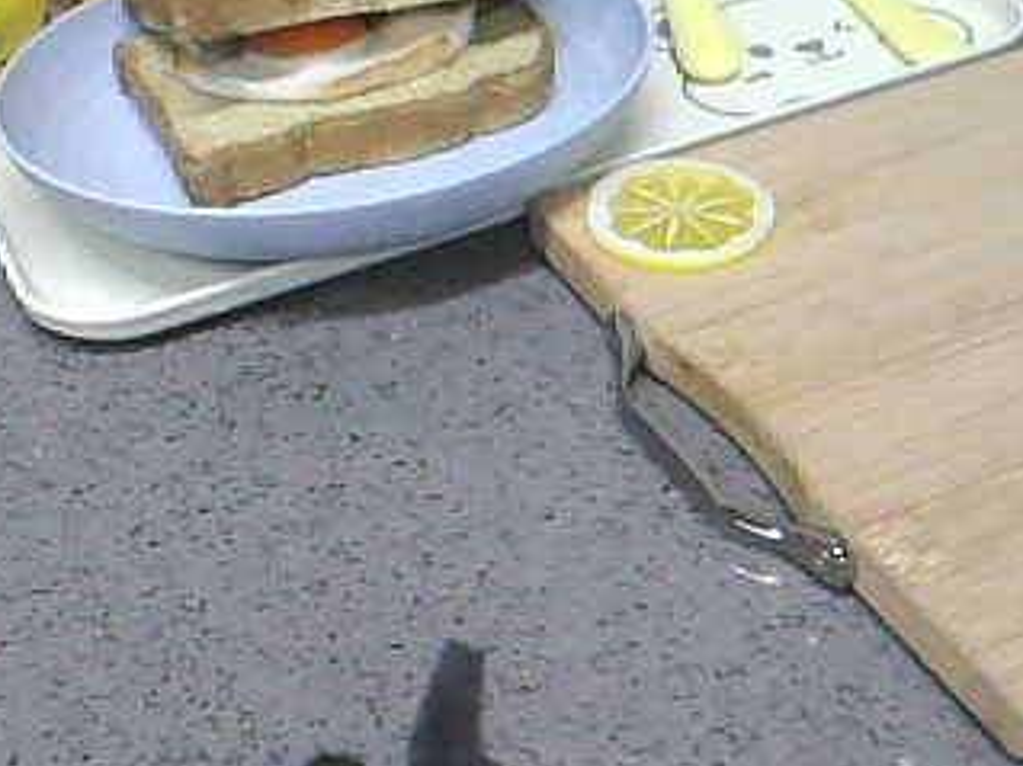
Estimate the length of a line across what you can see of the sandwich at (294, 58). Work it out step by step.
Actual size ≈ 14.5 cm
Opposite edges: (133, 99), (525, 1)
Apparent size = √((525 - 133)² + (99 - 1)²) = 404 px
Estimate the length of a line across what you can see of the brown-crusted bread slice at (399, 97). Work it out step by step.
Actual size ≈ 13.6 cm
Opposite edges: (148, 123), (550, 82)
Apparent size = √((550 - 148)² + (123 - 82)²) = 404 px
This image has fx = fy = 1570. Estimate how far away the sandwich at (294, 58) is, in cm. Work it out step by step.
Distance = focal length · actual size / apparent size = 1570 · 14.5 / 404 = 56.3 cm
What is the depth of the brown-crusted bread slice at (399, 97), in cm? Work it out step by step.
Distance = focal length · actual size / apparent size = 1570 · 13.6 / 404 = 52.9 cm
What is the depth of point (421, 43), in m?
0.525
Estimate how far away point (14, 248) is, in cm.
52.5
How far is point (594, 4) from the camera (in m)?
0.560
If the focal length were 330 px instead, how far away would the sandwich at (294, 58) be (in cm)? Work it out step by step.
Distance = focal length · actual size / apparent size = 330 · 14.5 / 404 = 11.8 cm
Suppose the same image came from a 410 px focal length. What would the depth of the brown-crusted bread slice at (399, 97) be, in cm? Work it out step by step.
Distance = focal length · actual size / apparent size = 410 · 13.6 / 404 = 13.8 cm
